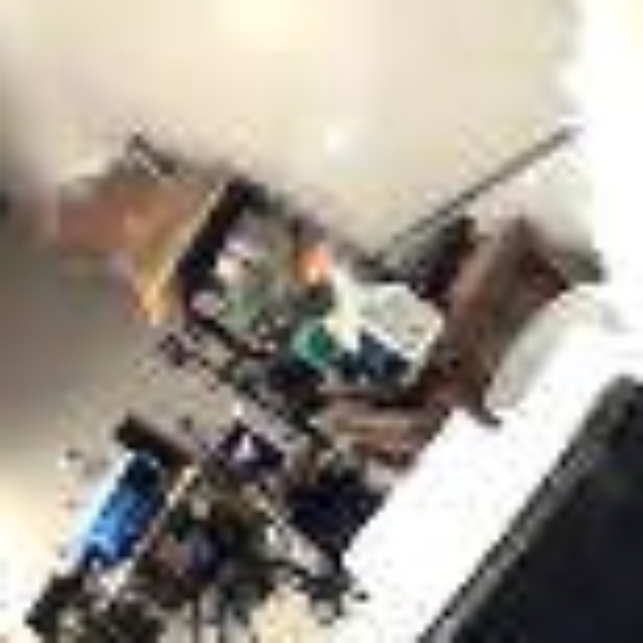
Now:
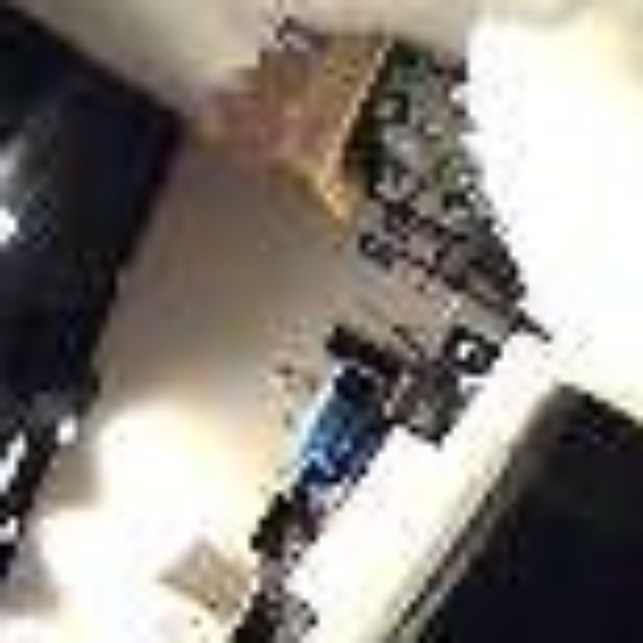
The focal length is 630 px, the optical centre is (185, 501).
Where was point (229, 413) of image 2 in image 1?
[18, 490]
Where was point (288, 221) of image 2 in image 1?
[82, 314]
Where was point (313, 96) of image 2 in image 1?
[154, 215]
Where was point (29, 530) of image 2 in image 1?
out of view
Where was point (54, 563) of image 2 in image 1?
out of view
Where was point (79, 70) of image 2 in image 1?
out of view
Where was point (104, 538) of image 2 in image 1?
out of view
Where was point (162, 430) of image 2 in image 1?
out of view
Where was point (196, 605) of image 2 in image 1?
out of view
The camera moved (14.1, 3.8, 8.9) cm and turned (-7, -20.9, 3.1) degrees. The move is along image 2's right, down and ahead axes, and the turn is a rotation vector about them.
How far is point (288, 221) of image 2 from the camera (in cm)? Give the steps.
Same point in image 1: (82, 314)
Lens distortion: too large to triangulate
Estimated depth ≈ 537.2 cm
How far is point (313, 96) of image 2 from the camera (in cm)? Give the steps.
Same point in image 1: (154, 215)
Lens distortion: too large to triangulate
Estimated depth ≈ 170.3 cm
